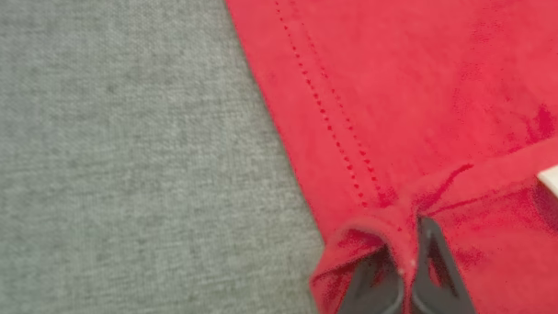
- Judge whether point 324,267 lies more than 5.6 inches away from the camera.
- no
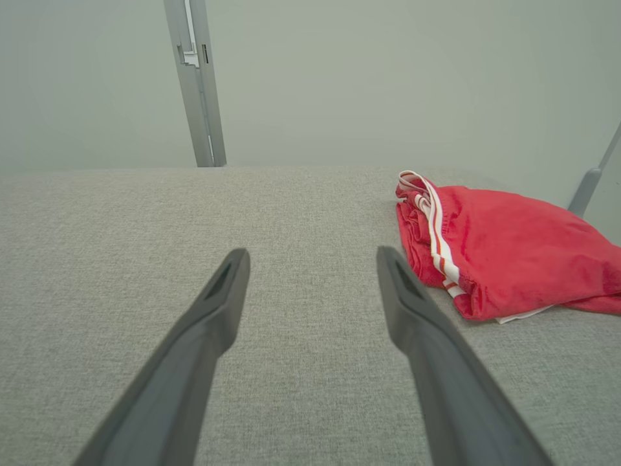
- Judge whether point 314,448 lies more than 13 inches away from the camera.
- no
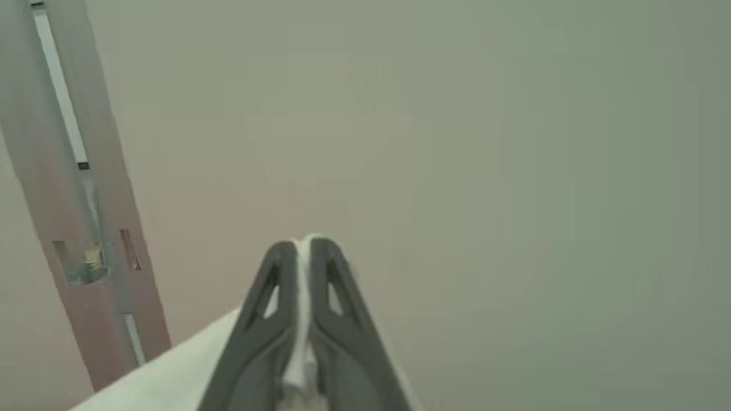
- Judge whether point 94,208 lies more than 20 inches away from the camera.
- no
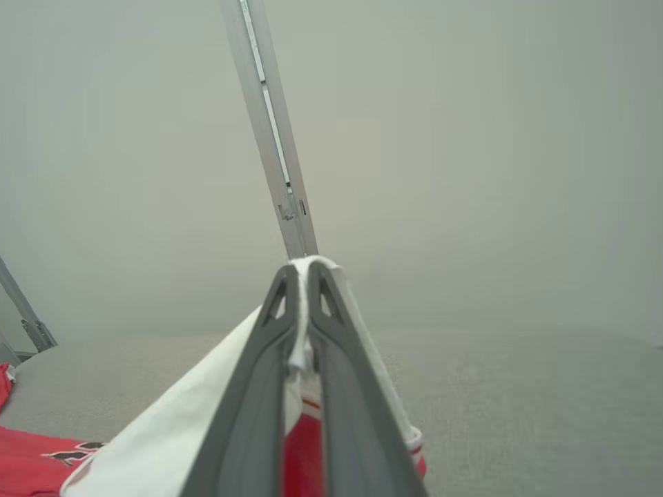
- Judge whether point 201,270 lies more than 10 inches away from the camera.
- yes
